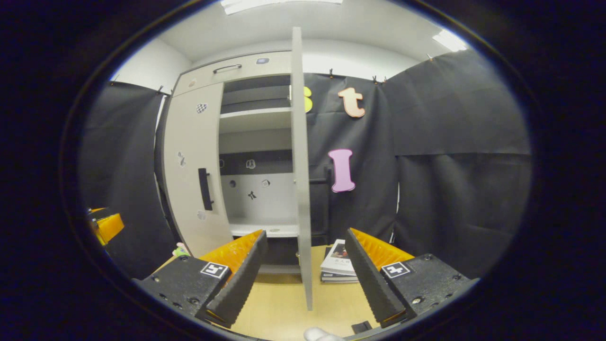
Question: Taking the spot at pixel (301, 121) as the closer one, how much farther is the spot at pixel (285, 198)? I need it in cm.
Answer: about 55.5 centimeters

Question: Please identify which of the spot at pixel (261, 142) and the spot at pixel (264, 65) is nearest the camera.
Answer: the spot at pixel (264, 65)

Question: Tell me which of the spot at pixel (213, 139) and the spot at pixel (253, 214) sits nearer to the lens.
Answer: the spot at pixel (213, 139)

Question: Quick sanity check: the spot at pixel (291, 193) more than 50 centimeters out from the camera?
Answer: yes

Question: How far are the spot at pixel (261, 142) and the spot at pixel (213, 139) from each other? I need it in cm.
Answer: about 29.9 centimeters

